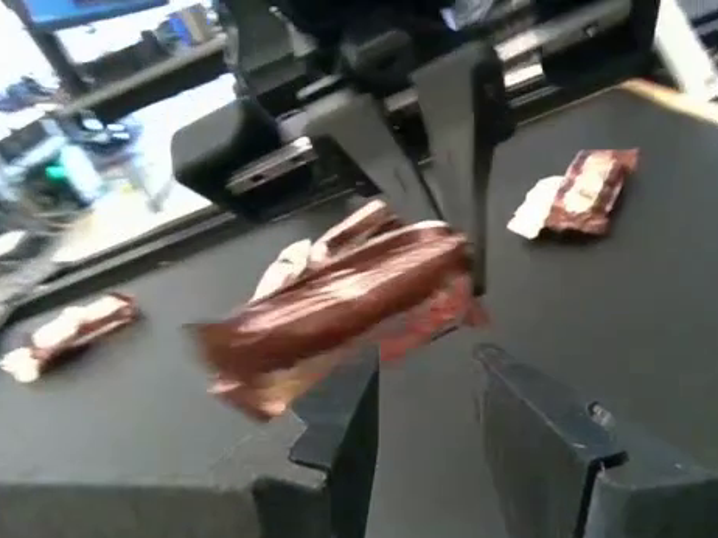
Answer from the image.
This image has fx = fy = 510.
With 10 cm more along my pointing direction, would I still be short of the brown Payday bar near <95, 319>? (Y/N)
Y
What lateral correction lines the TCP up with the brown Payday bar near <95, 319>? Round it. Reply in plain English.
Probably 27 cm left.
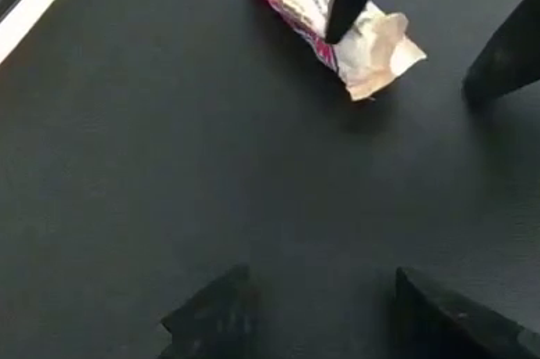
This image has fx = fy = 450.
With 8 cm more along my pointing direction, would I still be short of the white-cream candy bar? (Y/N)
N
